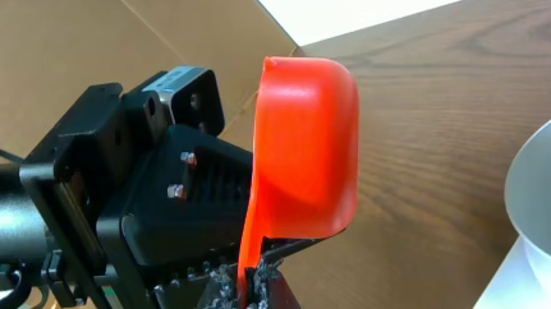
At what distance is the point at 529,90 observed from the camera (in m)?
0.40

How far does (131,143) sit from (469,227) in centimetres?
28.5

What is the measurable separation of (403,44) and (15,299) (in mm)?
609

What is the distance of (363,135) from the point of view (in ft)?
1.77

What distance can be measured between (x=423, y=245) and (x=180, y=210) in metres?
0.28

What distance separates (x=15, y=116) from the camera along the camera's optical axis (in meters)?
0.75

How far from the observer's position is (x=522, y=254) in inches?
10.71

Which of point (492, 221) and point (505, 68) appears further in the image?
point (505, 68)

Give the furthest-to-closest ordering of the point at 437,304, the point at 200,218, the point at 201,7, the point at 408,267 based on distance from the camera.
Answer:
the point at 201,7 > the point at 408,267 > the point at 437,304 > the point at 200,218

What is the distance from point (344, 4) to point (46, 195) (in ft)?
2.41

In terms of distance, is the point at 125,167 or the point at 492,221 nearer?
the point at 125,167

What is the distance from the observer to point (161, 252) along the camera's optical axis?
0.14m

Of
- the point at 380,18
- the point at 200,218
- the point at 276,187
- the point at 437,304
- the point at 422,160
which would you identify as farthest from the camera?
the point at 380,18

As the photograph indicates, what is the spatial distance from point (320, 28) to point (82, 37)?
0.48 m

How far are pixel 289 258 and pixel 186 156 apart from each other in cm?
33.4

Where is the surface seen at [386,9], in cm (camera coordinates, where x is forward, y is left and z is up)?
(71.2, -18.2, 24.1)

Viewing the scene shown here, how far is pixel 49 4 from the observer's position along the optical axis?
75.3 centimetres

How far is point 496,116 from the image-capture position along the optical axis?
1.334 ft

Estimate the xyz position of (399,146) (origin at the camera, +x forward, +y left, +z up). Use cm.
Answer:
(47.6, -13.5, 0.9)

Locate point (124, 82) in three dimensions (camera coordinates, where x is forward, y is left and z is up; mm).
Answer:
(828, 312, 149)

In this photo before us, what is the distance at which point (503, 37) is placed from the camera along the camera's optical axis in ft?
1.58

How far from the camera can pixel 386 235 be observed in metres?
0.40

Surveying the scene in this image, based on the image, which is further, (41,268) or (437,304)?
(437,304)
